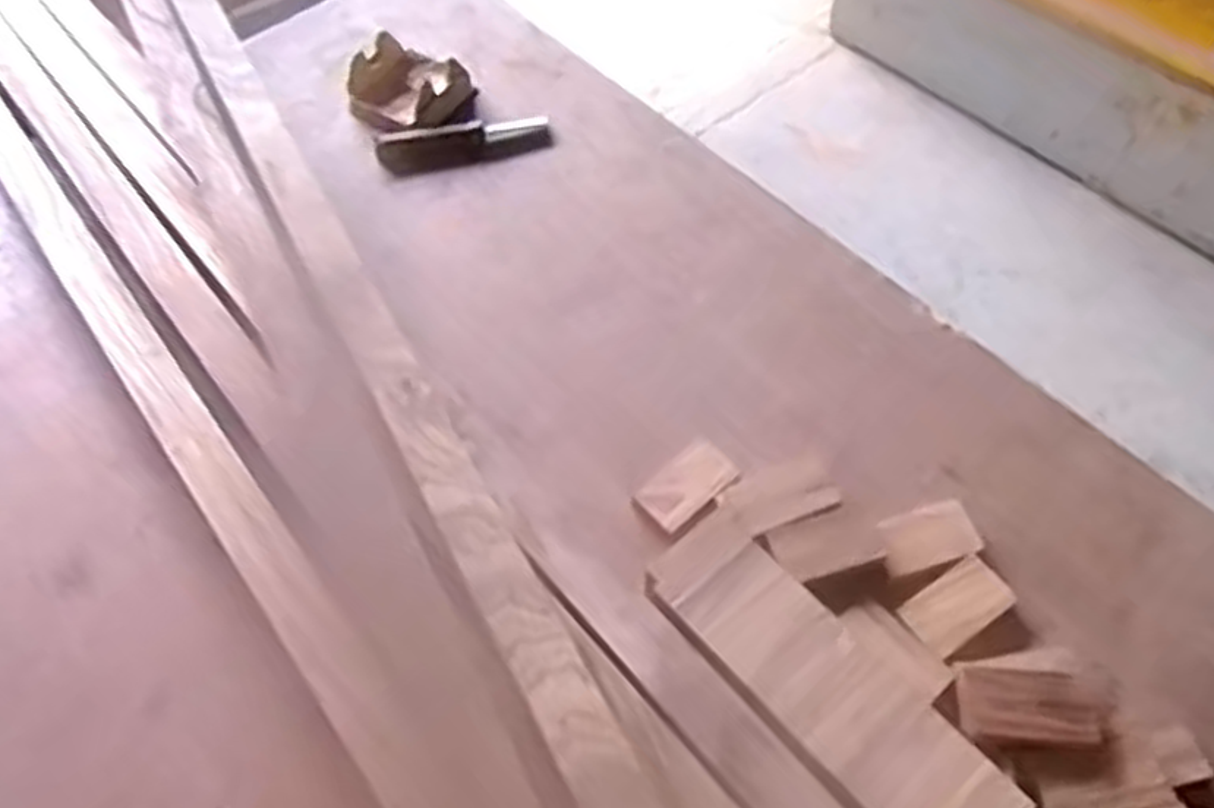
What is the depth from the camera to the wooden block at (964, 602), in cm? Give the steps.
Edge pixels: (916, 639), (997, 574)
True span parallel to the image plane ≈ 7.7 cm
Span in pixels = sqrt((997 - 916)^2 + (639 - 574)^2) = 104 px
Focal length ≈ 1060 px
Depth = focal length * true span / span in pixels = 1060 * 7.7 / 104 = 78.5 cm
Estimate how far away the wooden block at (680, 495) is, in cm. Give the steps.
Edge pixels: (650, 522), (723, 451)
True span parallel to the image plane ≈ 8.2 cm
Span in pixels = sqrt((723 - 650)^2 + (522 - 451)^2) = 102 px
Depth = focal length * true span / span in pixels = 1060 * 8.2 / 102 = 85.2 cm
